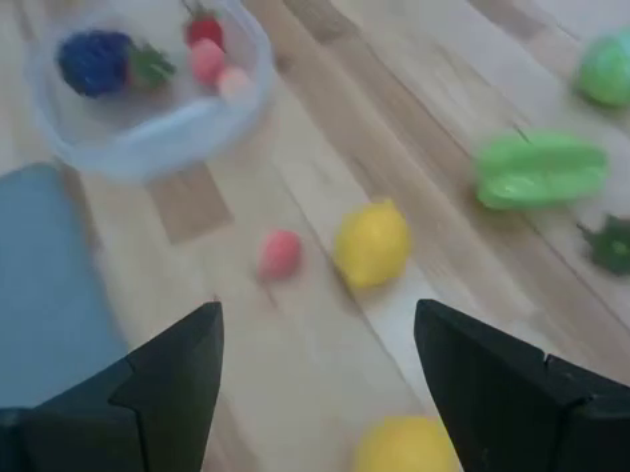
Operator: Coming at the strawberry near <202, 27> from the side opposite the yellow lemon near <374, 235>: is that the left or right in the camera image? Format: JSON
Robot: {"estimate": "left"}
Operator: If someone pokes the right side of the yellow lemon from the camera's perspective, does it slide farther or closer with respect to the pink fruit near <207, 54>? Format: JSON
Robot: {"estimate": "closer"}
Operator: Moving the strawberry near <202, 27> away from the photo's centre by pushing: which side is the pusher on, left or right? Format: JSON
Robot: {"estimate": "right"}
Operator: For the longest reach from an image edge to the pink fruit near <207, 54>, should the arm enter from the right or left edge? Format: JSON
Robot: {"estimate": "right"}
